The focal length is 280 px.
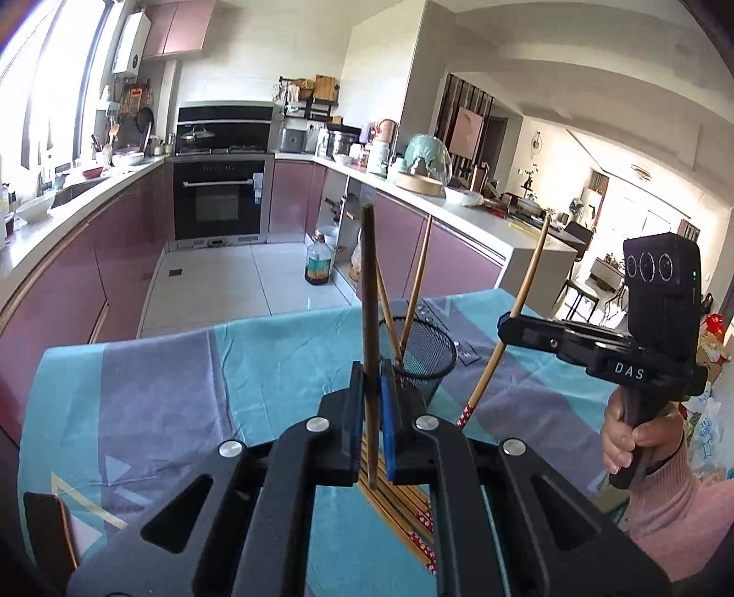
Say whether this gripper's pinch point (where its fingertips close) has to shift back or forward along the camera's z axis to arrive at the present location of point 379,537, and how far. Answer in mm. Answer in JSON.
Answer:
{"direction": "forward", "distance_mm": 40}

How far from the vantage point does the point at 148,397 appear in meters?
0.22

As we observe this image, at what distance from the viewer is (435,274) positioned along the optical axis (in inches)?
41.67

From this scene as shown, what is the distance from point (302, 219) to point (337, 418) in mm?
2448

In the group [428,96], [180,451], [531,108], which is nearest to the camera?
[180,451]

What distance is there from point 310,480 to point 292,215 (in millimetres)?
2441

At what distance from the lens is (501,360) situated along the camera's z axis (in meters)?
0.41

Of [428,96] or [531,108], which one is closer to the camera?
[428,96]

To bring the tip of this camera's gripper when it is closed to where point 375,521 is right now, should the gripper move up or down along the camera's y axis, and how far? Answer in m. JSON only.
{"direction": "down", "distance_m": 0.155}

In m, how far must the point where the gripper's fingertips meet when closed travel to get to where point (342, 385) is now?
0.20

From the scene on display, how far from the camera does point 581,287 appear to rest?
177.8 centimetres

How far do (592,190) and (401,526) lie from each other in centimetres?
672.1

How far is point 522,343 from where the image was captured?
0.16m

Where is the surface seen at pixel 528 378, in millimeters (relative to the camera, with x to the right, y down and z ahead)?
(247, 126, 377)

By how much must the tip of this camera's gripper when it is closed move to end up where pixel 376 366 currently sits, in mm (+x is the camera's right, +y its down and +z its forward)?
(3, -6, -16)

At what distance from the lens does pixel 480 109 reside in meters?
3.05

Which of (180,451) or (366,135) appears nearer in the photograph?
(180,451)

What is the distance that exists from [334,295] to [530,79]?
3.25 meters

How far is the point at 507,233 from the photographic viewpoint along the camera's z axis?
0.88m

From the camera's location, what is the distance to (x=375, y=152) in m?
1.68

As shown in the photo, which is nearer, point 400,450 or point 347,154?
point 400,450

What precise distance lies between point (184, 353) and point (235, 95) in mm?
2654

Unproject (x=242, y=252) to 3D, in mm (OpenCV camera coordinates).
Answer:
(-1029, -362, 2116)

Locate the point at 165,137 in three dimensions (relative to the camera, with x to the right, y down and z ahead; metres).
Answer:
(-1.797, -1.413, 1.698)

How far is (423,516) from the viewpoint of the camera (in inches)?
7.47

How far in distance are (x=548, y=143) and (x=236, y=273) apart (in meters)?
5.17

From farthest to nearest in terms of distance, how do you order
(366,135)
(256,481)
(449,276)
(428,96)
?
(366,135), (428,96), (449,276), (256,481)
